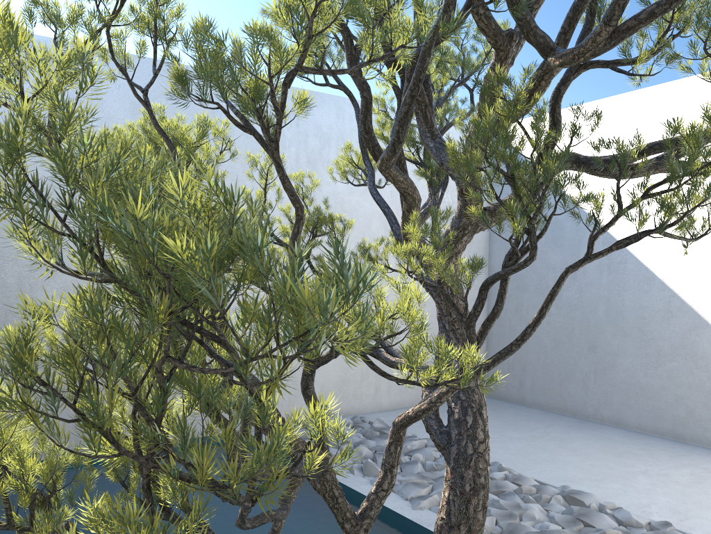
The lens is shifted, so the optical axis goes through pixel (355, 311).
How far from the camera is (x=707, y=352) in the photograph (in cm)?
454

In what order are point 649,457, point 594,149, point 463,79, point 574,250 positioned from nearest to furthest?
point 594,149, point 463,79, point 649,457, point 574,250

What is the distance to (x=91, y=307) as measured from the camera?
22.1 inches

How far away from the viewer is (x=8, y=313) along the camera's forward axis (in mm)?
3918

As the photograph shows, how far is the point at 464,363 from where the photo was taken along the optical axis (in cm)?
110

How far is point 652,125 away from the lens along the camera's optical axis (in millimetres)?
4839

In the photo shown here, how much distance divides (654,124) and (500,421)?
269 centimetres

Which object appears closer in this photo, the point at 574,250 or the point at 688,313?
the point at 688,313

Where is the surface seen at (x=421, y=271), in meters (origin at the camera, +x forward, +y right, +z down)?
(1.64, 0.18, -0.11)

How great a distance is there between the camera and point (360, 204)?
5.38 metres

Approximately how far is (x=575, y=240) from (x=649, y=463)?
210 centimetres

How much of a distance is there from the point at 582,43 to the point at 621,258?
4.13 m

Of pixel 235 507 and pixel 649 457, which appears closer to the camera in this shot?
pixel 235 507

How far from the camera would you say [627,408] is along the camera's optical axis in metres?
5.08

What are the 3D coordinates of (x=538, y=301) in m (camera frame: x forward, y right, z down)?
(5.80, 1.73, -0.10)

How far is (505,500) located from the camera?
3.44 meters

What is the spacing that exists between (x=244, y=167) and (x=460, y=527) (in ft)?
11.4

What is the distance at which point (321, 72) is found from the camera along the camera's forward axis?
0.99 m

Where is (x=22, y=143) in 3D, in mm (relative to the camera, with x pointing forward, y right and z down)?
(542, -294, -148)

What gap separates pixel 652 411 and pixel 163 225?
16.8 feet

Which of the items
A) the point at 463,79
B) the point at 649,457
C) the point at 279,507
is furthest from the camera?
the point at 649,457

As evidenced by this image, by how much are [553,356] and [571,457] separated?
1553mm
